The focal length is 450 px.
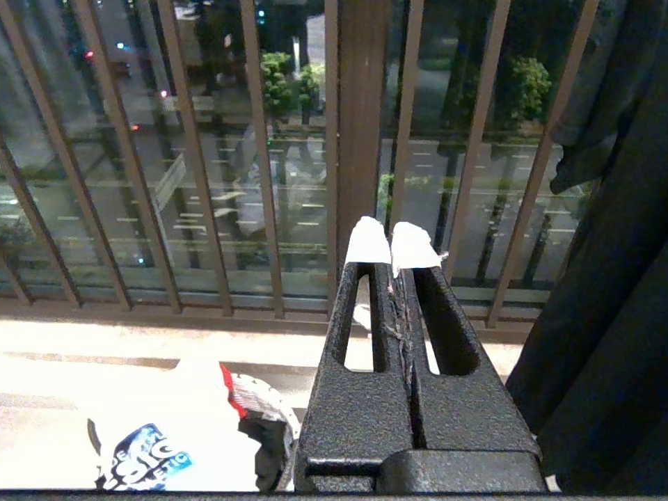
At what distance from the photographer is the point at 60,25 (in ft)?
2.40

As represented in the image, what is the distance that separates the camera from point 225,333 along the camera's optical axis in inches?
44.66

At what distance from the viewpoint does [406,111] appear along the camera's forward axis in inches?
30.71

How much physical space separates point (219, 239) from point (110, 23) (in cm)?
45.5

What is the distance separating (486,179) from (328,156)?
12.14 inches

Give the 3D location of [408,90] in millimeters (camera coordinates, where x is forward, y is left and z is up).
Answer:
(757, -124, 269)

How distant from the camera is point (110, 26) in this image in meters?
0.73

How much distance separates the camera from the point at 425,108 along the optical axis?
0.78 metres

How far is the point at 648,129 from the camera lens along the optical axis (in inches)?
15.18

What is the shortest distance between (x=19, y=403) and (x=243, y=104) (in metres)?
1.13

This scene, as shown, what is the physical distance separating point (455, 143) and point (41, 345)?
3.545ft

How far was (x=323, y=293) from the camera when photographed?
3.698 feet

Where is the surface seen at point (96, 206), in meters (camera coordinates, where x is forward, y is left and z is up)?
(0.975, 0.508, 0.094)

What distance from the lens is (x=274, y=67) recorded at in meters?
0.76

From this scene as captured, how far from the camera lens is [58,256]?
1.06 metres

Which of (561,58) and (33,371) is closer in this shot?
(561,58)

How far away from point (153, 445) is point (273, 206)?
50.0cm

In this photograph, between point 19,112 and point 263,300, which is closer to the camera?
point 19,112

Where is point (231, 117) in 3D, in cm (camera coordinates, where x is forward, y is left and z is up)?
(82.4, 18.7, 24.0)

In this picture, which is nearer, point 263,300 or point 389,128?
point 389,128

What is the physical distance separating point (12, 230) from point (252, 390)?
2.151 ft
